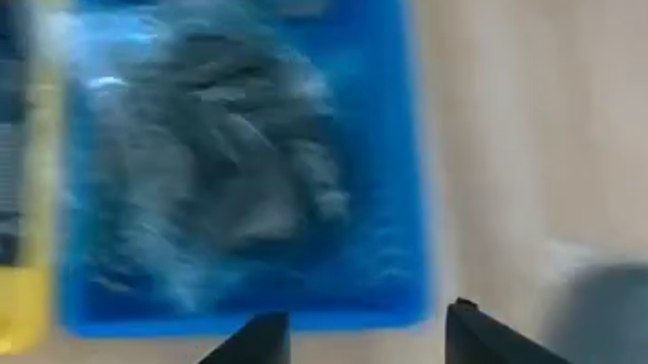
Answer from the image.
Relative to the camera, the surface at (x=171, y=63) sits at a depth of 7.1 inches.
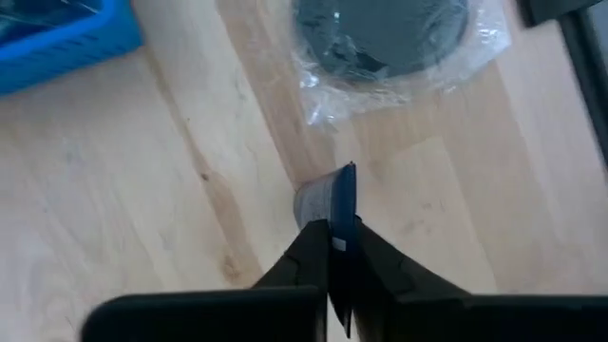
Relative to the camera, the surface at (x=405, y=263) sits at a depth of 2.8 inches.
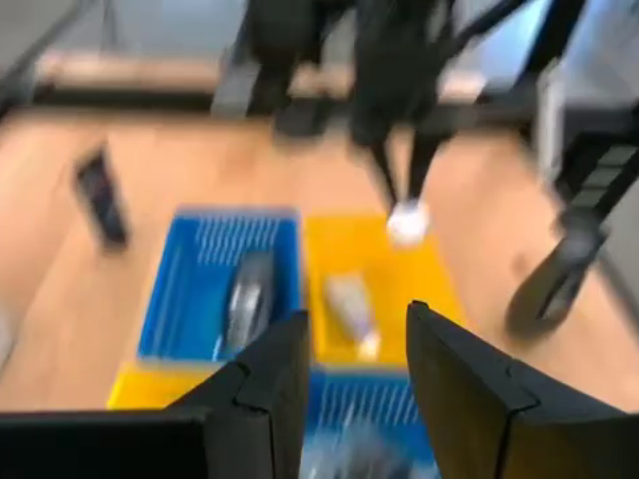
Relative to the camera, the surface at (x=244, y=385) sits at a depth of 2.6 inches.
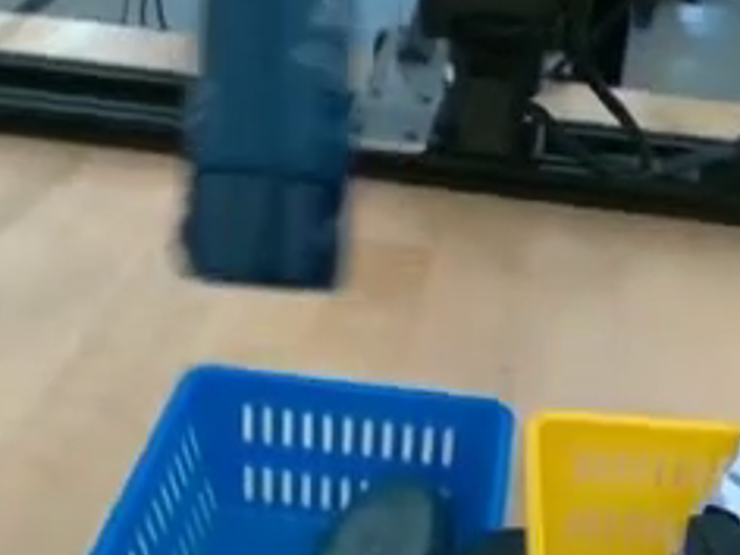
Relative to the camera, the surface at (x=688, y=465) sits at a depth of 13.3 inches.
